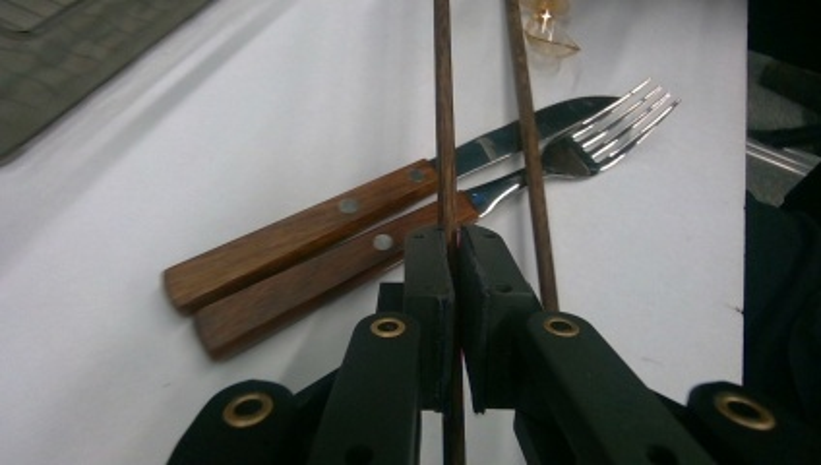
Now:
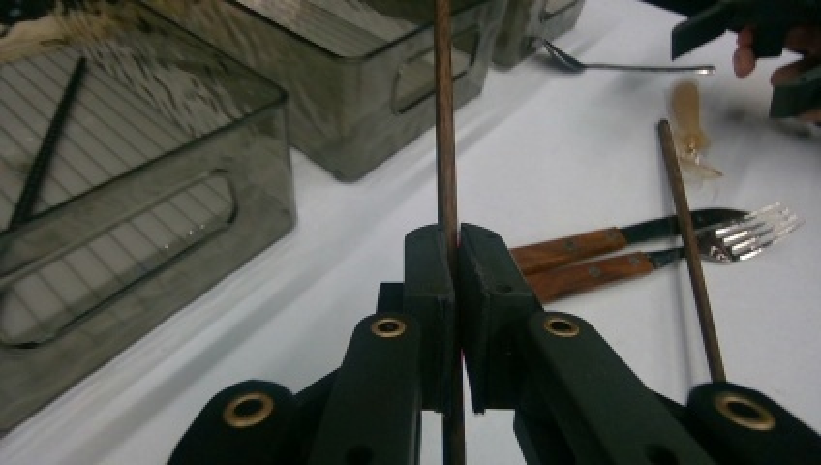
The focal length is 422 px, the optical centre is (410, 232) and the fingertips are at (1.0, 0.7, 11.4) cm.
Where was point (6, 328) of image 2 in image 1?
out of view
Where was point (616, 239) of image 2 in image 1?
[424, 178]
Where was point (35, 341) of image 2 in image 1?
out of view
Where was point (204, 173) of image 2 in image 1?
out of view
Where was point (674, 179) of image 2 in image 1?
[518, 66]
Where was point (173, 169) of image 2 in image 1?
out of view
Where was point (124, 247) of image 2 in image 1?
out of view
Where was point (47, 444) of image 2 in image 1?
out of view
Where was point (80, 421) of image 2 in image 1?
out of view
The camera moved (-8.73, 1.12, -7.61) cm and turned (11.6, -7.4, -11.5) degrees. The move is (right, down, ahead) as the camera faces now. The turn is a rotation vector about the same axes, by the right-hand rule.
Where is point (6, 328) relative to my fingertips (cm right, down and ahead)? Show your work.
Same point in image 1: out of view, so can't triangulate
Depth by eye ≈ 14.8 cm
Right of the camera = (x - centre x) * depth / focal length = (6 - 410) * 14.8 / 422 = -14.2 cm
Down from the camera = (y - centre y) * depth / focal length = (328 - 232) * 14.8 / 422 = 3.4 cm
Offset = (right, down, depth) - fingertips = (-14.2, 3.4, 14.8) - (1.0, 0.7, 11.4) = (-15.2, 2.7, 3.4) cm
Would closing now pinch that exact spot? no
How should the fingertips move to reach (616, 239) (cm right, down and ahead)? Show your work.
Same point in image 1: (424, 178)
Lens distortion: small
Corrected for the turn = (424, 178) rotated by (-11.6, 7.4, 11.5) degrees = (481, 273)
Shift in x = 481 - 616 = -135 px
Pixels from centre = 481 - 410 = 71 px
Depth = (focal length * move right - pixels from centre * move ahead) / shift = (422 * (-8.73) - 71 * (-7.61)) / (-135) = (-3684.06 - (-540.31)) / (-135) = -3143.75 / (-135) = 23.3 cm
Right of the camera = (x - centre x) * depth / focal length = (616 - 410) * 23.3 / 422 = 11.4 cm
Down from the camera = (y - centre y) * depth / focal length = (239 - 232) * 23.3 / 422 = 0.4 cm
Offset = (right, down, depth) - fingertips = (11.4, 0.4, 23.3) - (1.0, 0.7, 11.4) = (10.4, -0.3, 11.9) cm
Would closing now pinch that exact spot? no
